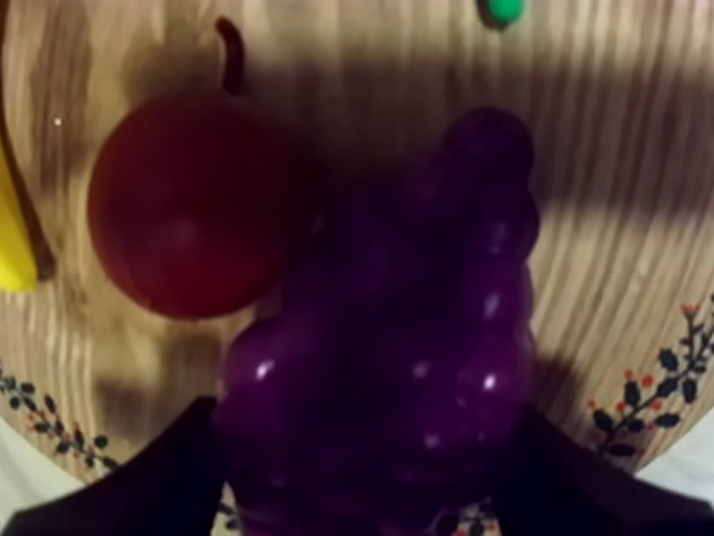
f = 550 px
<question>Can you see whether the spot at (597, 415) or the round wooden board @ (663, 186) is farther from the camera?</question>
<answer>The spot at (597, 415)</answer>
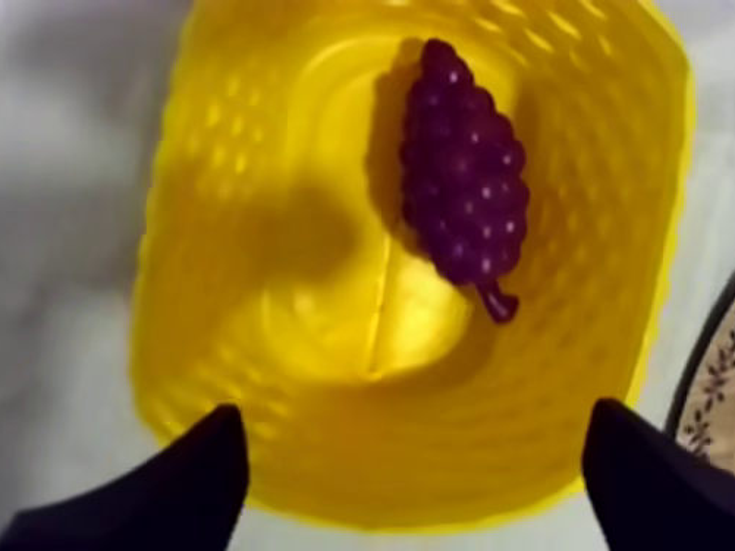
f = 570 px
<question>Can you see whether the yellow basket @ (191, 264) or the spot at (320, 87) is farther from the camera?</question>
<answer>The spot at (320, 87)</answer>
